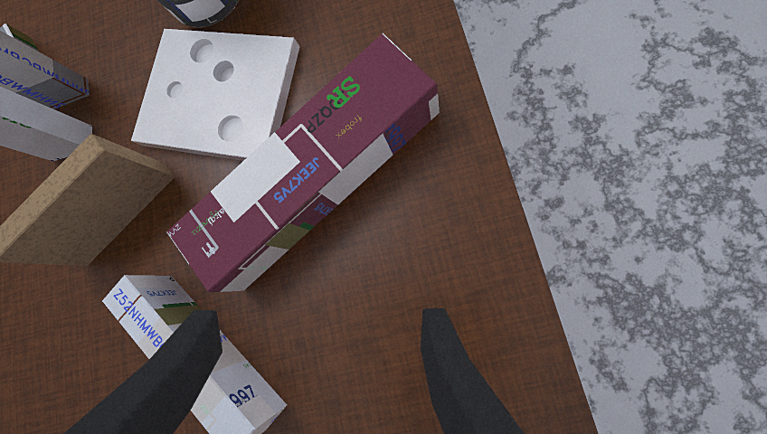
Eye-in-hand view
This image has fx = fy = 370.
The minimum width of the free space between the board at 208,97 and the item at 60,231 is 1 cm.
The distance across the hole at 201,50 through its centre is 2 cm.
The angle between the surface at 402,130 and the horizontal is 90 degrees.
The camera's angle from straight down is 14 degrees.
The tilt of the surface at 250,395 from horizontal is 90 degrees.
